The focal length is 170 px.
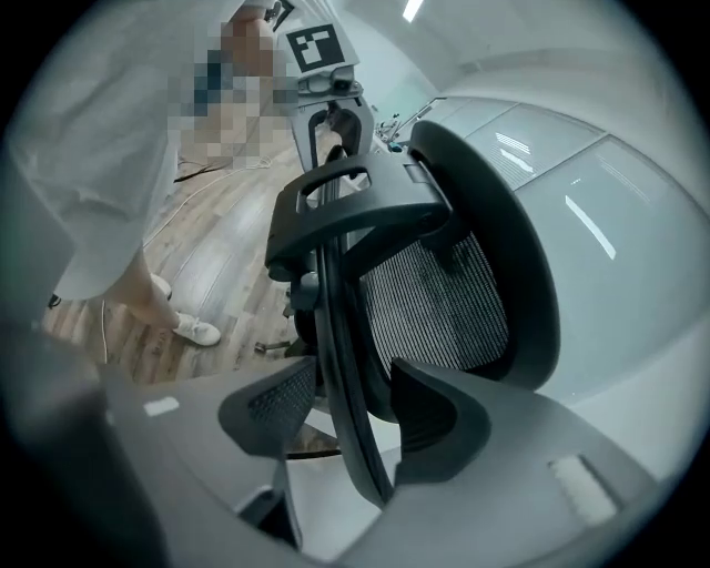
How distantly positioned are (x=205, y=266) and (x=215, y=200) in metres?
0.560

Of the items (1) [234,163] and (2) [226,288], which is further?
(1) [234,163]

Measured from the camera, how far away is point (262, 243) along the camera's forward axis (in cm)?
112.1

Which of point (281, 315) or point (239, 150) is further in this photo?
point (239, 150)

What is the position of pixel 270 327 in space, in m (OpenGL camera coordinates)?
(-0.526, -0.294, -0.941)

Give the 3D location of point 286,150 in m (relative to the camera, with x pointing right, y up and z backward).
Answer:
(-0.927, 1.725, -1.823)

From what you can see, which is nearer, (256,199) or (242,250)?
(242,250)

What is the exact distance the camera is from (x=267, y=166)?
4.831 ft

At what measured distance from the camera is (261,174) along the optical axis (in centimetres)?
137.3

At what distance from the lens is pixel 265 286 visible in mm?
1022

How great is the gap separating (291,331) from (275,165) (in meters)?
1.759

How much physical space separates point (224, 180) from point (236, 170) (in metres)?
0.222

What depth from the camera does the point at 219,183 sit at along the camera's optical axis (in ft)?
3.334

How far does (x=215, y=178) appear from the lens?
100.6 cm

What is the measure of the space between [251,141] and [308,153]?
2229mm

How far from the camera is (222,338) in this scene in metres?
0.730

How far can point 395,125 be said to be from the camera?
207.4 cm
